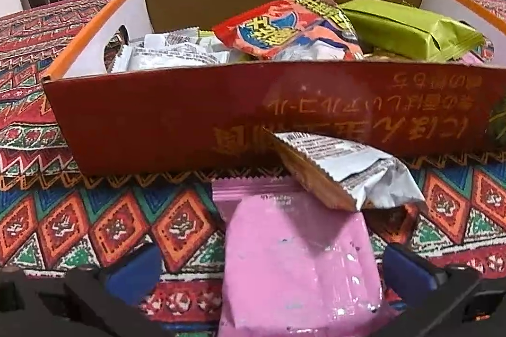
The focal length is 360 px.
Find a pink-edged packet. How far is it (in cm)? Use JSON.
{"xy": [302, 280], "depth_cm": 13.3}
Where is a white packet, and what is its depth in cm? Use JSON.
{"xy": [349, 175], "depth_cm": 14.7}
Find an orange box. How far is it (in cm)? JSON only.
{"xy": [207, 115], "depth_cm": 17.3}
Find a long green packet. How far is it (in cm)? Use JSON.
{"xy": [418, 34], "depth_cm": 20.9}
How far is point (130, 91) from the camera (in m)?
0.158
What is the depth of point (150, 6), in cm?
33.8
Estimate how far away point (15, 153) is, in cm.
21.7
